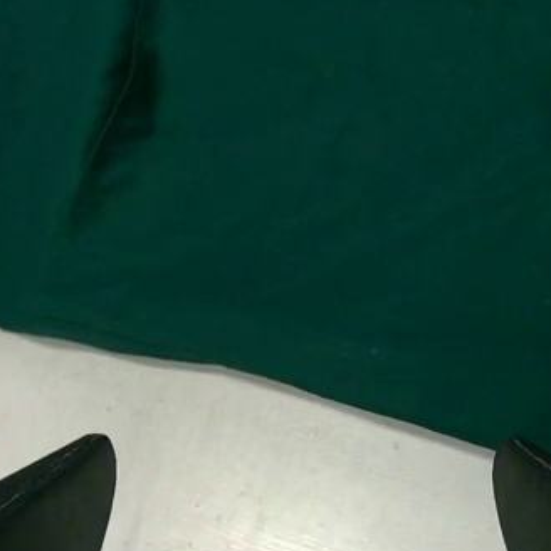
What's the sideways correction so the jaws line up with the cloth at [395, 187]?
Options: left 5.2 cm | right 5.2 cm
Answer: right 5.2 cm
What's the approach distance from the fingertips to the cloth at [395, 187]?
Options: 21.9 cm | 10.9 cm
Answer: 21.9 cm
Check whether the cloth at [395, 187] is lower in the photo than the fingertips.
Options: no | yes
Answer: no
